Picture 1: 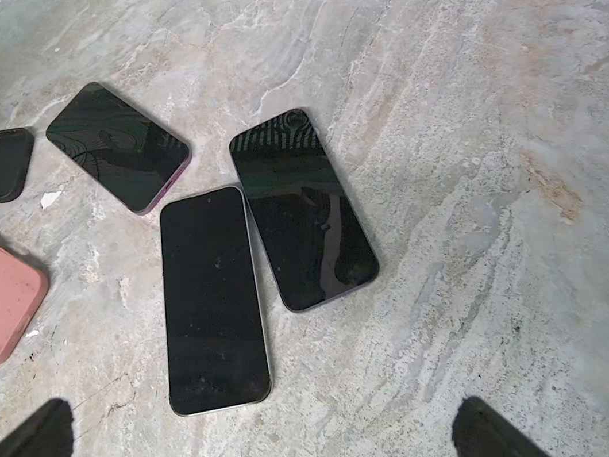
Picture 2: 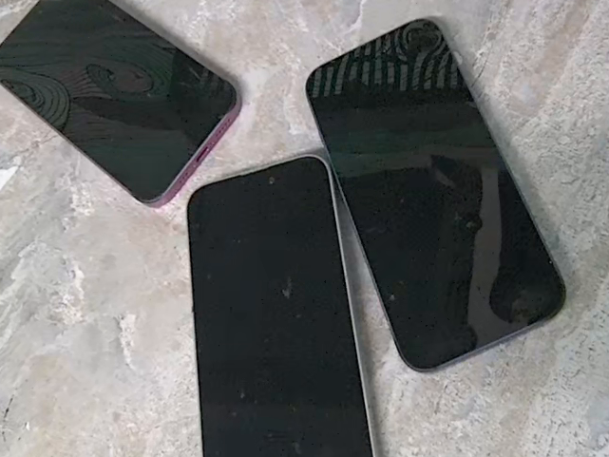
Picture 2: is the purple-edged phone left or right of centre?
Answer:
left
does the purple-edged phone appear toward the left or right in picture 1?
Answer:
left
